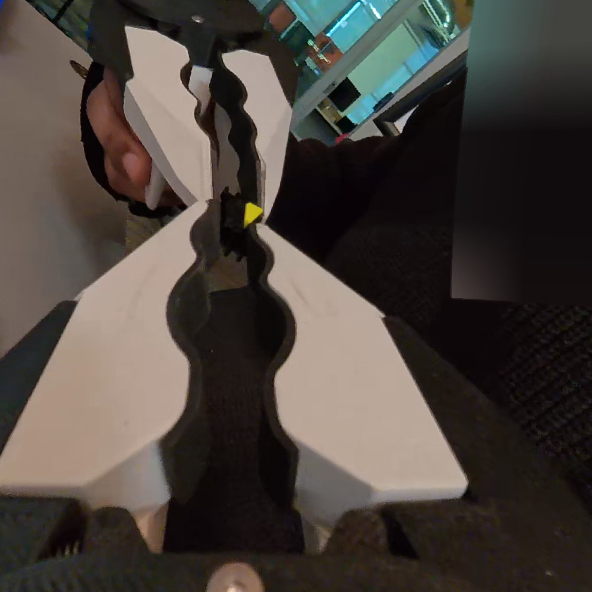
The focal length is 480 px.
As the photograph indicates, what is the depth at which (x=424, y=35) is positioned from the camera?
4.889 m

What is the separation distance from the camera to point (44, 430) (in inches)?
2.72

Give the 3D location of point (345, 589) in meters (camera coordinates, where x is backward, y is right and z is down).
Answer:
(-0.054, 0.005, 0.030)

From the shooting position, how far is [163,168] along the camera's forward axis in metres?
0.158

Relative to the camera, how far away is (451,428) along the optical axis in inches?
3.03

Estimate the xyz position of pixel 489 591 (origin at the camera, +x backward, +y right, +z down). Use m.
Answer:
(-0.059, 0.021, 0.033)

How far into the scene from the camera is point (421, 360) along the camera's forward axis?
88 millimetres

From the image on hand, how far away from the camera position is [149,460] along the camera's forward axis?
0.222ft

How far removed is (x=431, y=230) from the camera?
0.815 ft

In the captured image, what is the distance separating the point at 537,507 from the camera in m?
0.068

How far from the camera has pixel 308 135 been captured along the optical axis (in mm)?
4871
